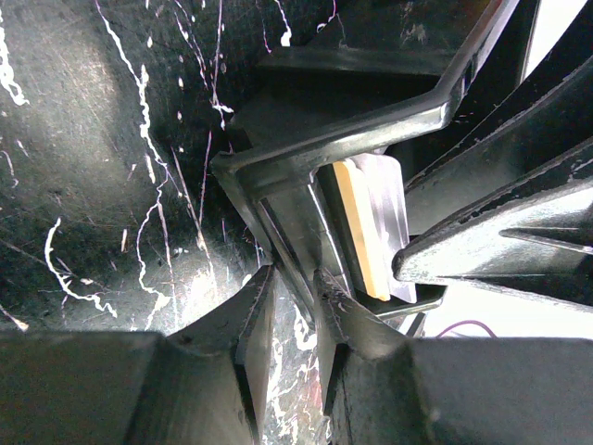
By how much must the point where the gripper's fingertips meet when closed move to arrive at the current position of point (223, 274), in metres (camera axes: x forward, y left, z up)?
(0.012, 0.031, -0.003)

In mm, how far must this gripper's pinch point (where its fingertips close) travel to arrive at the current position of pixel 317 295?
32

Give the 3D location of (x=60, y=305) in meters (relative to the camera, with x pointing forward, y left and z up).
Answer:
(0.106, 0.070, -0.023)

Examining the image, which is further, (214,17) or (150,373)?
(214,17)

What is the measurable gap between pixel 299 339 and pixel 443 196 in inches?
5.76

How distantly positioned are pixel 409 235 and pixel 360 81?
0.064 m

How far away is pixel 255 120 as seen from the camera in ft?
0.421

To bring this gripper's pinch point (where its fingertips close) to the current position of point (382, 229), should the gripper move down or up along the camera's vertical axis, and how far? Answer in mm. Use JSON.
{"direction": "up", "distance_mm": 18}

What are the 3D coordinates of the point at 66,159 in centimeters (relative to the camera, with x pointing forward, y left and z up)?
(9.6, 6.2, 1.8)

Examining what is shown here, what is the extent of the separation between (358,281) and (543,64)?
106mm

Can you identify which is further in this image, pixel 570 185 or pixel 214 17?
pixel 214 17

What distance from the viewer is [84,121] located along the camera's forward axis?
3.81 inches

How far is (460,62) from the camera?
0.327 feet

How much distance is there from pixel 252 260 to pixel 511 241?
0.359 ft

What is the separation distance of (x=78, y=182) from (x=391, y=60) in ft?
0.332

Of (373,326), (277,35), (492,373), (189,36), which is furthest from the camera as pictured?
(277,35)

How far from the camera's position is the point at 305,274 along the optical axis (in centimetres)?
14.5

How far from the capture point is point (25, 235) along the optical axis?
9.3cm

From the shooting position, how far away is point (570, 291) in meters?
0.124

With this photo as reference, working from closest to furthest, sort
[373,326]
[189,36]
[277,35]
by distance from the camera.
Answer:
[373,326]
[189,36]
[277,35]

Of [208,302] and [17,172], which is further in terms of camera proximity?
[208,302]

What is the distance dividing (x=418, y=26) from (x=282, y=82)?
0.177ft

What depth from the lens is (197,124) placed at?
127mm

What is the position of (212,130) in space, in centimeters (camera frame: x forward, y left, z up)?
(13.3, 3.1, 3.5)

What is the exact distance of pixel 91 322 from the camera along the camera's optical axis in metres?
0.115

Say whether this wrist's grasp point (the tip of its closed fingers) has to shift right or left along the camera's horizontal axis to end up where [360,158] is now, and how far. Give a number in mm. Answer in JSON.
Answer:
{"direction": "right", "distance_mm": 21}

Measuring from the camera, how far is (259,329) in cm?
9.4
